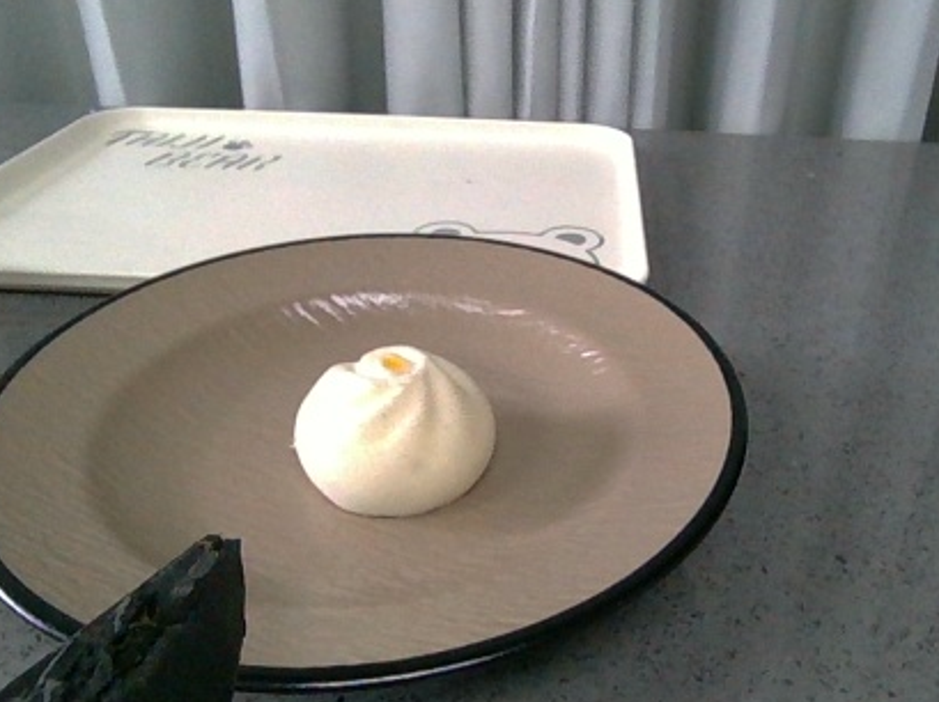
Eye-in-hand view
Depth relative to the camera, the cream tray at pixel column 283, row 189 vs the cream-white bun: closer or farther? farther
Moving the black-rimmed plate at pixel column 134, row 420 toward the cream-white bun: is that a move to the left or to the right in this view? right
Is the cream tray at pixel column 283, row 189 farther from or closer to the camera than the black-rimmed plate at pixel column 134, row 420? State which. farther
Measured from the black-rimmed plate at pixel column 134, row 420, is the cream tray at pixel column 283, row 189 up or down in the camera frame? up
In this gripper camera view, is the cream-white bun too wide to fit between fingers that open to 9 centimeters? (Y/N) N
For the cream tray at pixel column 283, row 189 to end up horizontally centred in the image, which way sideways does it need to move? right
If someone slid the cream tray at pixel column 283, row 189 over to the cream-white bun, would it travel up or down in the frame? down
